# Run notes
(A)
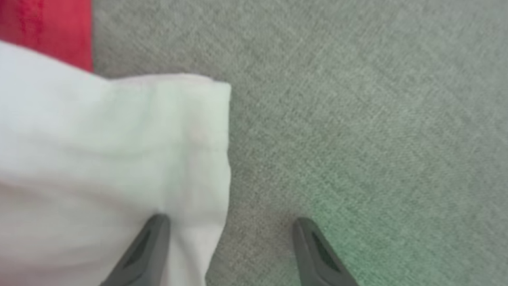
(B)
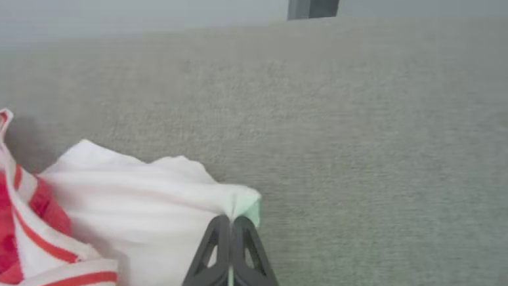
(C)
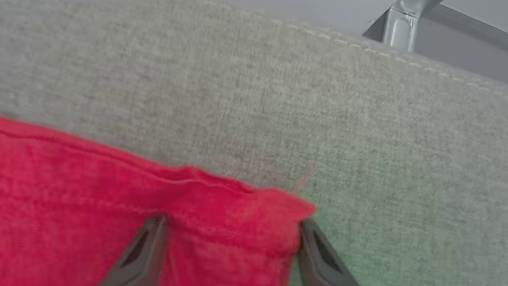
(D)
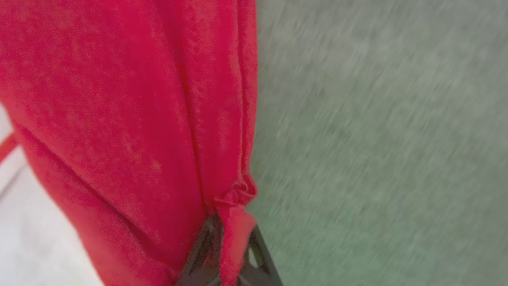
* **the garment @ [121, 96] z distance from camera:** 94 millimeters.
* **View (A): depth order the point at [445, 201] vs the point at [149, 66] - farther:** The point at [445, 201].
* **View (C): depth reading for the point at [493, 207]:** 146 millimeters.
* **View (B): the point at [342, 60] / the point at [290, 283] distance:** 165 millimeters.
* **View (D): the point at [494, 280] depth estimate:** 119 millimeters.
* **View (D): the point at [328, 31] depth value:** 103 millimeters.
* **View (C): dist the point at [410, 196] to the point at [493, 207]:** 40 millimeters.
